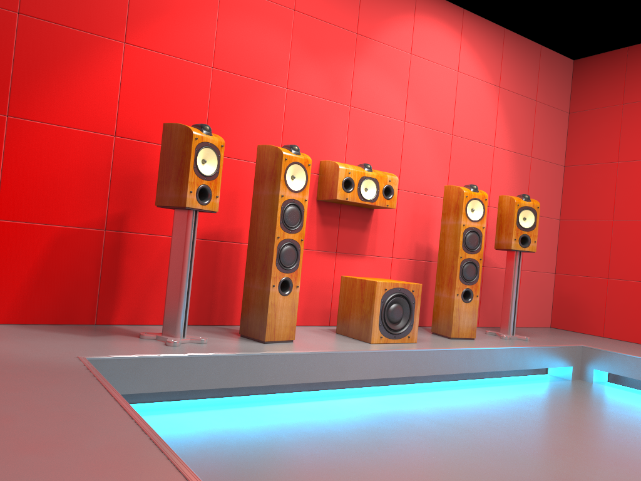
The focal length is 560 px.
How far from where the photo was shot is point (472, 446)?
2307 millimetres

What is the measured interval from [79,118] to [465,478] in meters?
2.44

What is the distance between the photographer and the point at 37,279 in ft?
9.05

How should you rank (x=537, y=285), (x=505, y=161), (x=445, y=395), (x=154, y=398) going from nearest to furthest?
(x=154, y=398) → (x=445, y=395) → (x=505, y=161) → (x=537, y=285)

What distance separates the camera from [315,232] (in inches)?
144

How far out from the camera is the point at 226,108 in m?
3.28

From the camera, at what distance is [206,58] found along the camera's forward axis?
10.5 ft

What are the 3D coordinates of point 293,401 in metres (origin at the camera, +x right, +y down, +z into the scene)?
(-0.13, 0.79, 2.73)

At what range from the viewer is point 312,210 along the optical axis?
364cm

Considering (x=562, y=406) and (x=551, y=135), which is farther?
(x=551, y=135)

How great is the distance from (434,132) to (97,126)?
2436 millimetres

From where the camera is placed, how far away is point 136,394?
2.46m

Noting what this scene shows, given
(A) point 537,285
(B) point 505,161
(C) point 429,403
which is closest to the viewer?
(C) point 429,403

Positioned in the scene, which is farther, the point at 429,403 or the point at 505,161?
the point at 505,161

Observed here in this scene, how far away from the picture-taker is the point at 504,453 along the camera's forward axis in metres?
2.26

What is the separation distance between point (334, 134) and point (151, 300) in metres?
1.59

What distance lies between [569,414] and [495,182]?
2.18 m

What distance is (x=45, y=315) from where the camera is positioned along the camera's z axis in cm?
278

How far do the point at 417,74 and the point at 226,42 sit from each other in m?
1.52

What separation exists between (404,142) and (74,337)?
8.50ft

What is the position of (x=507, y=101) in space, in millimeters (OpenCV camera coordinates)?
(1575, -1174, 4678)

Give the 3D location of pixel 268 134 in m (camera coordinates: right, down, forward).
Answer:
(-0.32, -0.65, 3.44)

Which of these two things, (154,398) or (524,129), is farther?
(524,129)
